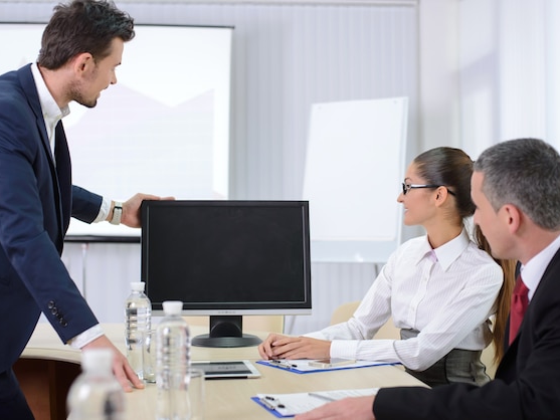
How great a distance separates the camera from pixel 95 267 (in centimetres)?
502

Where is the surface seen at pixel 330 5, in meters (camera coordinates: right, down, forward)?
(0.36, -1.45, 5.14)

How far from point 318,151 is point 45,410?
258cm

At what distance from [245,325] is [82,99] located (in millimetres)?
1447

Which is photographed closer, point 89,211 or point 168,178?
point 89,211

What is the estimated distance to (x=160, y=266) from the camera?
242cm

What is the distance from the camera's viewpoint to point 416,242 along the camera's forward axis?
243 centimetres

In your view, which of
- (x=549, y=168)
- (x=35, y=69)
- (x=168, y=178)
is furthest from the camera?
(x=168, y=178)

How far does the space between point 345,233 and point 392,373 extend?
2699 mm

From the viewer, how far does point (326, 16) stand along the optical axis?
5136 millimetres

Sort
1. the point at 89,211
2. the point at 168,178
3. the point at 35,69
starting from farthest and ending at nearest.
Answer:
1. the point at 168,178
2. the point at 89,211
3. the point at 35,69

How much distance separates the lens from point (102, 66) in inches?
80.6

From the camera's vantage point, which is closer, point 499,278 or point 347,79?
point 499,278

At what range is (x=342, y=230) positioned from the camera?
15.2 feet

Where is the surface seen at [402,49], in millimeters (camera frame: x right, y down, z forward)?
(871, -1139, 5151)

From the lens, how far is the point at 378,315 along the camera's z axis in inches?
97.2

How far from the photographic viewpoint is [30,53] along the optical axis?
4.87m

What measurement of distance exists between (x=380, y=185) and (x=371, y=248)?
0.40 m

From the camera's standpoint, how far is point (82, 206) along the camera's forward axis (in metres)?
2.61

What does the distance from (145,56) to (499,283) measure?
3436 millimetres

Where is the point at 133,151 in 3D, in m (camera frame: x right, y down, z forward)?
(-0.99, -0.40, 4.91)

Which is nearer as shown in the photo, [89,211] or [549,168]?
[549,168]

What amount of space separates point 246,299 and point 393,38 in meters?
3.25
